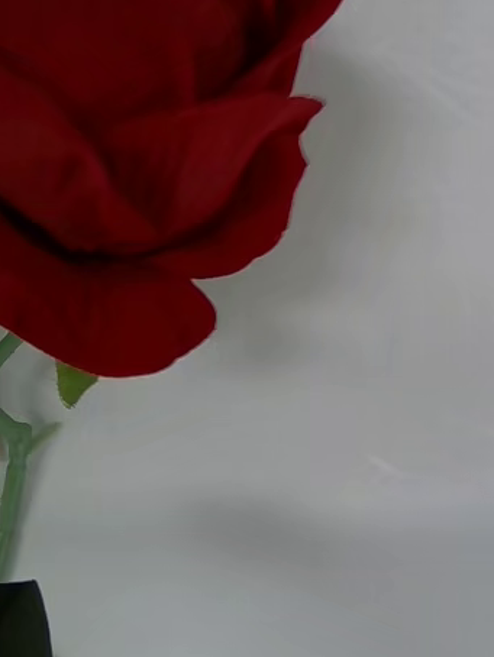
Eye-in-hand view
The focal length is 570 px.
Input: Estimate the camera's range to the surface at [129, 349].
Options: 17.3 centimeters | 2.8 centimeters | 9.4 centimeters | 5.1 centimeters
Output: 9.4 centimeters
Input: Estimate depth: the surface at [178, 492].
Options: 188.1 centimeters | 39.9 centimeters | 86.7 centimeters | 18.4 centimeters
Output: 18.4 centimeters
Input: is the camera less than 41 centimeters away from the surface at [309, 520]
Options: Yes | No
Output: Yes
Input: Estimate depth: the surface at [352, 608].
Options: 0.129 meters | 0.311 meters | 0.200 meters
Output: 0.200 meters
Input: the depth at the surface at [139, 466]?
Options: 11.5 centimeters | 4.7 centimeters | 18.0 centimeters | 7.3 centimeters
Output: 18.0 centimeters
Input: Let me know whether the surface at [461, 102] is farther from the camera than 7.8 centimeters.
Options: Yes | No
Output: Yes
